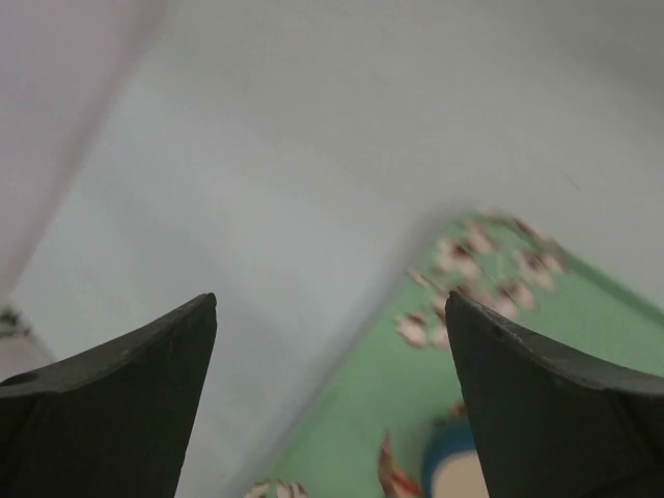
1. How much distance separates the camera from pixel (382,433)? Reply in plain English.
From the lens, pixel (382,433) is about 0.352 m away.
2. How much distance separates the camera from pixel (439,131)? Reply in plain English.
From the lens, pixel (439,131) is about 0.345 m away.
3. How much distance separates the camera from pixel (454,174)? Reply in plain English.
From the lens, pixel (454,174) is about 0.340 m away.
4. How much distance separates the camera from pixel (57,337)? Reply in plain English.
From the lens, pixel (57,337) is about 0.491 m away.
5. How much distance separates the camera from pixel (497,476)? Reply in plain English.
From the lens, pixel (497,476) is about 0.102 m away.
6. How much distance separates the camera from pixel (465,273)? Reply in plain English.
From the lens, pixel (465,273) is about 0.333 m away.
